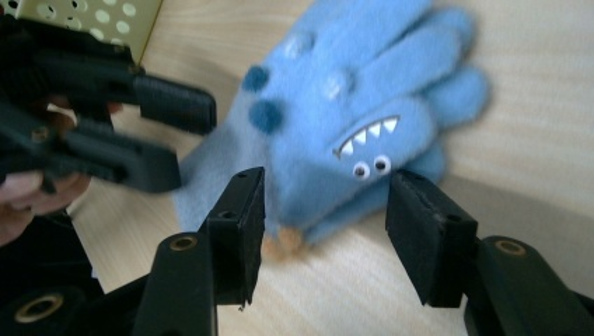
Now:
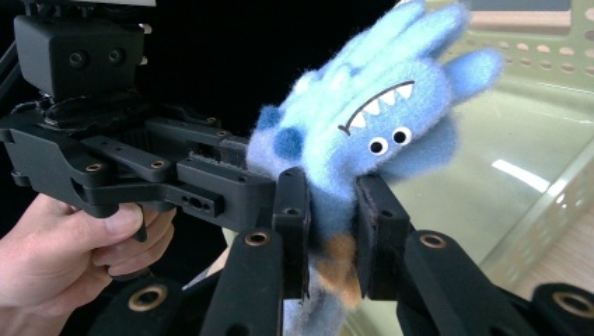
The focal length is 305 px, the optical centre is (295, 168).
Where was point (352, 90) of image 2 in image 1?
moved
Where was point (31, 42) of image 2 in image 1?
out of view
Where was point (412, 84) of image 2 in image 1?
moved
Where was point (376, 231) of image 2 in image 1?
on the gripper
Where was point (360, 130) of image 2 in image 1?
moved
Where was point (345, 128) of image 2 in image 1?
moved
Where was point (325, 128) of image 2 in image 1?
moved
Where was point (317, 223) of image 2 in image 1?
moved
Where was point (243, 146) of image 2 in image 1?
moved
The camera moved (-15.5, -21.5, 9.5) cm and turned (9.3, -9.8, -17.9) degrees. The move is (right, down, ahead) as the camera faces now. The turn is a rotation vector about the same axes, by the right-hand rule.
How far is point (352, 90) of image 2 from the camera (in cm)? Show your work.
Match in image 1: it moved, so can't triangulate
Estimated depth ~ 9.3 cm
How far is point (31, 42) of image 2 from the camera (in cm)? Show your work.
Match in image 1: out of view, so can't triangulate
Estimated depth ~ 13.0 cm
